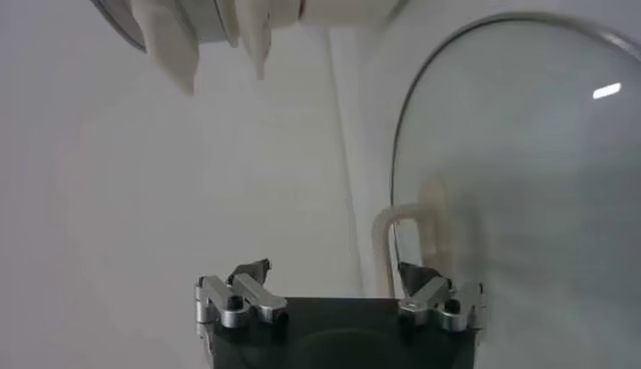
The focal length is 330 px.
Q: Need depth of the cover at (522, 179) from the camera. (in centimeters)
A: About 18.1 cm
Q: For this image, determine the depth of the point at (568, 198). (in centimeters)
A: About 15.5 cm
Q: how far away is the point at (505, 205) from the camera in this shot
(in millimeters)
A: About 197 mm
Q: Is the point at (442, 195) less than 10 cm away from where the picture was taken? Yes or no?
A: No
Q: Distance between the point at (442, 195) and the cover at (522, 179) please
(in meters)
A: About 0.097 m
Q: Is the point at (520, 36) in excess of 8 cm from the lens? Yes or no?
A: Yes
